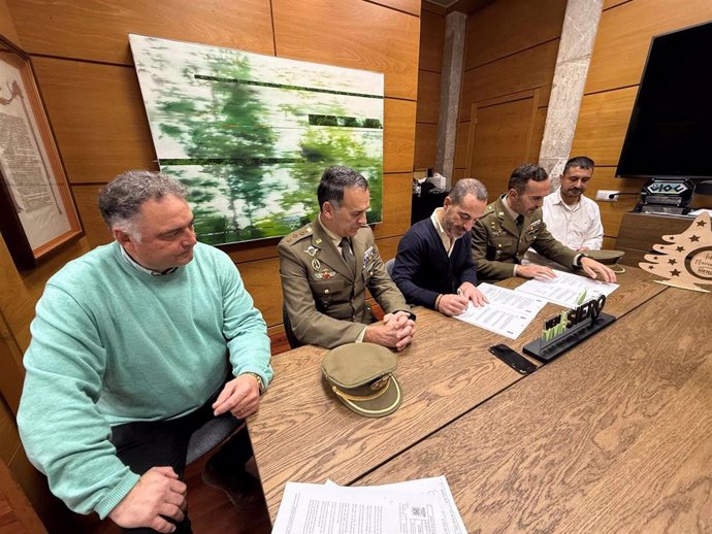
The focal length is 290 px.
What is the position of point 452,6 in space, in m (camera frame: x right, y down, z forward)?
(1.26, -3.42, 3.85)

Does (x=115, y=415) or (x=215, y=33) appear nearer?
(x=115, y=415)

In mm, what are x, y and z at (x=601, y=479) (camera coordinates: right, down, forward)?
(524, 455, 627)

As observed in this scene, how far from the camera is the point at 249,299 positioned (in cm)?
121

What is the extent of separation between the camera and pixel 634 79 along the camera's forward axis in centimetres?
262

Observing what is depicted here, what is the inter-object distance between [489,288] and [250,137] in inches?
72.5

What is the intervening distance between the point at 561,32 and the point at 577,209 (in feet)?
6.70

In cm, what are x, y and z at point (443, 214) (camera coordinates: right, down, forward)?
(51, -31, 172)

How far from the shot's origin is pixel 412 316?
4.03 feet

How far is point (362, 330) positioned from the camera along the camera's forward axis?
1.12m

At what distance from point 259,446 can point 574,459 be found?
2.41 ft

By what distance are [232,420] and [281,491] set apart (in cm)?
46

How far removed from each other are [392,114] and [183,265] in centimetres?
233

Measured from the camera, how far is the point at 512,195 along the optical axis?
2014 millimetres

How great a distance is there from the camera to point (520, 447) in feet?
2.29

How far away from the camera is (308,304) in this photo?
4.20ft

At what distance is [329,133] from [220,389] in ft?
6.52

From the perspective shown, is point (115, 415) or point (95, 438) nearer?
point (95, 438)

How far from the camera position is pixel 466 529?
0.55 meters

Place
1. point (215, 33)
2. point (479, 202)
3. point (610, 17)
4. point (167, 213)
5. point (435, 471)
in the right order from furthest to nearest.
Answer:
point (610, 17)
point (215, 33)
point (479, 202)
point (167, 213)
point (435, 471)

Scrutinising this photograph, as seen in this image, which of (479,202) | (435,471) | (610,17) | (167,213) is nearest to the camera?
(435,471)

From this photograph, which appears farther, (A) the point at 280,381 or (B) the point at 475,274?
(B) the point at 475,274

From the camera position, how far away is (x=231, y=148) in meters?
2.02
